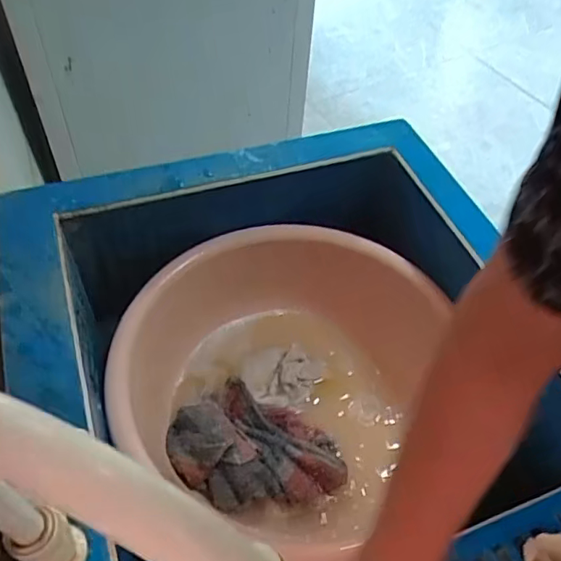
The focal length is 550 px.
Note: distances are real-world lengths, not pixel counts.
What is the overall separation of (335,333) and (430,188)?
22.4 centimetres

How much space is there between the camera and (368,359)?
0.703m

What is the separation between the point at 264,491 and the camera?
1.928ft

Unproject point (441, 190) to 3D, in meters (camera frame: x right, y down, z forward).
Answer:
(0.206, -0.115, 0.700)

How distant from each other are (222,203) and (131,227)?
108 mm

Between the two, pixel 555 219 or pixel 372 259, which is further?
pixel 372 259

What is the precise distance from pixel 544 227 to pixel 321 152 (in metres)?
0.404

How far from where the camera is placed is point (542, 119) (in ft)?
7.225

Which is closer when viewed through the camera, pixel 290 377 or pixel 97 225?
pixel 97 225

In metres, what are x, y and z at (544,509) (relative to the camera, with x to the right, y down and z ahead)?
(0.220, 0.190, 0.455)

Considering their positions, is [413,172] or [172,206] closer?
[172,206]

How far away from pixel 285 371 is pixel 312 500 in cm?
15.7

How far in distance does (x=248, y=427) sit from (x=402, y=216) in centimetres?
32.6

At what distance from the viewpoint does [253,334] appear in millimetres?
737

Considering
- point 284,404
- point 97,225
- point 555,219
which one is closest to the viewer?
point 555,219

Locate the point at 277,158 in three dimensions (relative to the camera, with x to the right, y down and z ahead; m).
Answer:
(-0.003, -0.143, 0.641)

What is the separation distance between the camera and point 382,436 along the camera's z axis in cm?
63.7

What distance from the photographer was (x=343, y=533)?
1.853ft

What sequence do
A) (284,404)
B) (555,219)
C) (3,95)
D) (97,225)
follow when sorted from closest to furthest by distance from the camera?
(555,219) < (97,225) < (284,404) < (3,95)

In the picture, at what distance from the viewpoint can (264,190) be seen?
64.7 cm

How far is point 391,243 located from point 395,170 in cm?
9.3

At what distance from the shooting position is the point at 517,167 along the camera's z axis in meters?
2.039

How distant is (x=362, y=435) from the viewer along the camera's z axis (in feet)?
2.101
